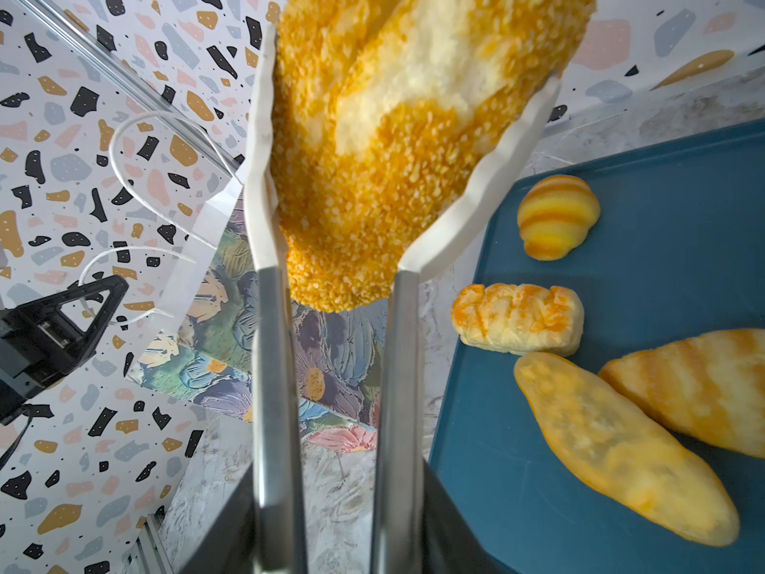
how far away is the rectangular pastry near 518,318 from the camera in this shot
Give it in centimetres. Number only.
=> 28.2
how far away is the ridged roll near 558,215 from the camera in this shot
Give it in centimetres. Number only.
=> 31.2
how far away is the big crumbed loaf near 384,149 from the camera in this shot
Give it in centimetres. Number only.
=> 9.4
Width across the rectangular pastry near 518,318, please. Give it in centimetres. Number only.
=> 6.0
Compute the norm of the vector from the ridged roll near 558,215 to the rectangular pastry near 518,318. Give it in centimetres. Number only.
=> 11.0
